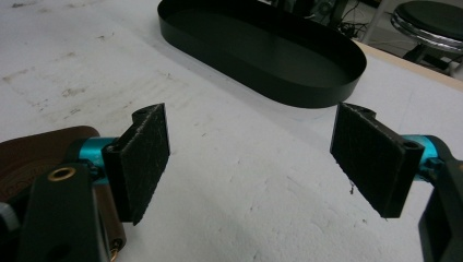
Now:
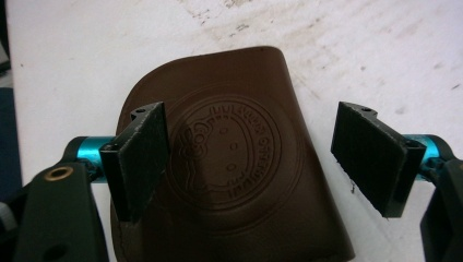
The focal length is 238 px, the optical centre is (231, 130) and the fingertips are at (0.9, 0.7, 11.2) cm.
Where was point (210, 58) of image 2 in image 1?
[42, 136]
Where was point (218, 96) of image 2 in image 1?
[42, 160]
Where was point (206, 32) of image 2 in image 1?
[44, 117]
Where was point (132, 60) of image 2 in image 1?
out of view
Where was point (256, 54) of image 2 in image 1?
[73, 131]
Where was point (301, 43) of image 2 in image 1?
[118, 118]
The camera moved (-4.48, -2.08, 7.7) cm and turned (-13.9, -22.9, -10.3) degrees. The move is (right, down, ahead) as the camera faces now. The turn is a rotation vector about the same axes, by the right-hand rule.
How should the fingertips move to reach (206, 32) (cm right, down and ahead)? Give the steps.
Match in image 1: (44, 117)
Lens distortion: small
Corrected for the turn = (44, 117) rotated by (13.9, 22.9, 10.3) degrees = (169, 44)
Disparity in x = 169 − 206 = -37 px
Pixels from centre = 169 − 231 = -62 px
Depth = (focal length × move right − pixels from centre × move ahead) / disparity = (238 × (-4.48) − (-62) × 7.7) / (-37) = (-1066.24 − (-477.4)) / (-37) = -588.84 / (-37) = 15.9 cm
Right of the camera = (x − centre x) × depth / focal length = (206 − 231) × 15.9 / 238 = -1.7 cm
Down from the camera = (y − centre y) × depth / focal length = (32 − 130) × 15.9 / 238 = -6.5 cm
From the fingertips = (right, down, depth) − fingertips = (-1.7, -6.5, 15.9) − (0.9, 0.7, 11.2) = (-2.6, -7.2, 4.7) cm
Between the fingers? no
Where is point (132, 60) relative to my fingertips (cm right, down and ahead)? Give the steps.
Match in image 1: out of view, so can't triangulate
Estimated depth ≈ 16.6 cm
Right of the camera = (x − centre x) × depth / focal length = (132 − 231) × 16.6 / 238 = -6.9 cm
Down from the camera = (y − centre y) × depth / focal length = (60 − 130) × 16.6 / 238 = -4.9 cm
From the fingertips = (right, down, depth) − fingertips = (-6.9, -4.9, 16.6) − (0.9, 0.7, 11.2) = (-7.8, -5.6, 5.4) cm
Between the fingers? no
